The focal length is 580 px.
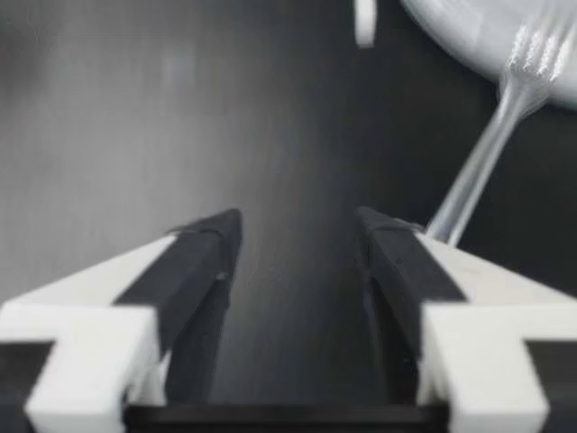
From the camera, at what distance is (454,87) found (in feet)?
0.955

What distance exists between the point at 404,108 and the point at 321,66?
0.050 m

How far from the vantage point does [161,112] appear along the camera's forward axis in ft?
1.050

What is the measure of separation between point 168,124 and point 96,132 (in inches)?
1.71

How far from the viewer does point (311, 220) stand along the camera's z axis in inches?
11.64

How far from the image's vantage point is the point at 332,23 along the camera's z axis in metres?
0.308

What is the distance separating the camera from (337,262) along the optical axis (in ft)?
0.951

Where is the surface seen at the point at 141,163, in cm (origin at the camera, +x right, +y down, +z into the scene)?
(-8.0, -3.4, 31.7)

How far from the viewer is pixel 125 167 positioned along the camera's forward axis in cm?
31.9

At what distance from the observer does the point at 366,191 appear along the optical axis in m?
0.292

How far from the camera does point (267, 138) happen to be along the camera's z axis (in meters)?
0.307

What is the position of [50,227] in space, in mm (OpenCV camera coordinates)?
(-132, 2, 322)

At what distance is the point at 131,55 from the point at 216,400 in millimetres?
198

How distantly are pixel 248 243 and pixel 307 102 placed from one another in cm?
8.1

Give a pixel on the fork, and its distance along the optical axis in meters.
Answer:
(487,166), 0.282 meters
